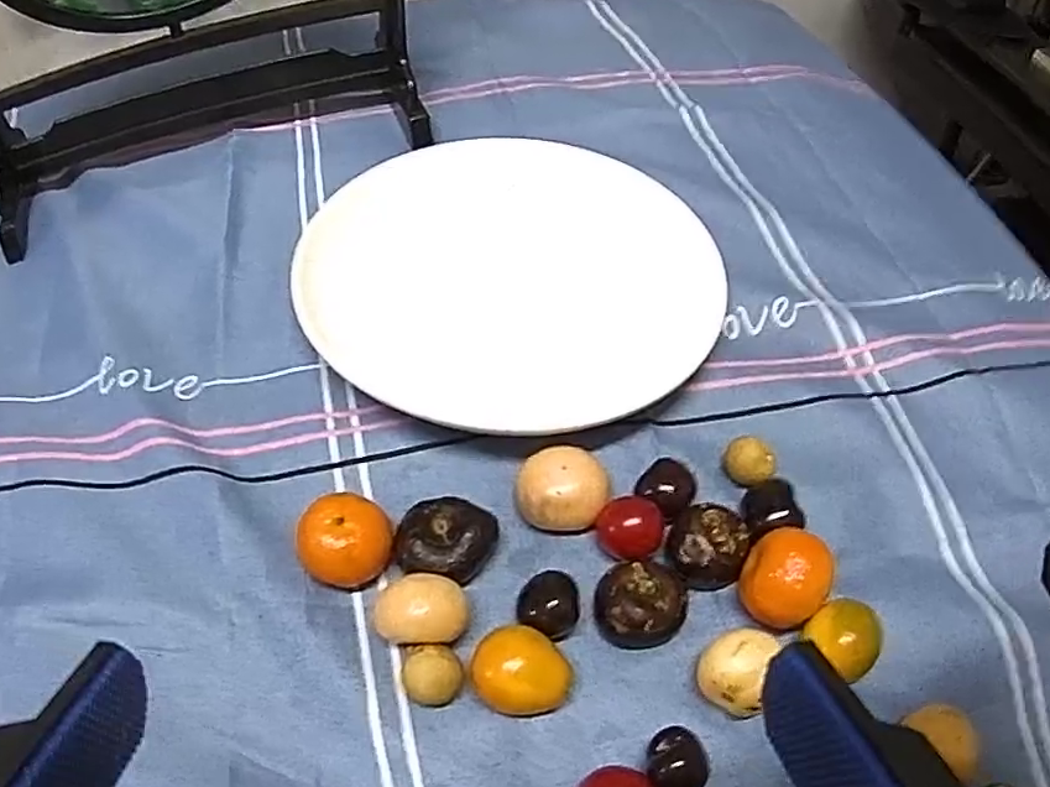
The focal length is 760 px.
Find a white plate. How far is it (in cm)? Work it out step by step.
Position in the image: (516, 288)
Endpoints: (291, 287), (726, 287)
Apparent size = 726 - 291 = 435 px
Actual size ≈ 26.0 cm
Distance from the camera = focal length · actual size / apparent size = 760 · 26.0 / 435 = 45.4 cm
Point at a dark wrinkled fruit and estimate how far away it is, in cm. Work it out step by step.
Position in the image: (440, 533)
Endpoints: (397, 526), (493, 548)
Apparent size = √((493 - 397)² + (548 - 526)²) = 98 px
Actual size ≈ 4.6 cm
Distance from the camera = focal length · actual size / apparent size = 760 · 4.6 / 98 = 35.7 cm
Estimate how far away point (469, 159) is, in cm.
51.4
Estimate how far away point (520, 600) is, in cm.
33.6
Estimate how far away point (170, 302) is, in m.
0.47
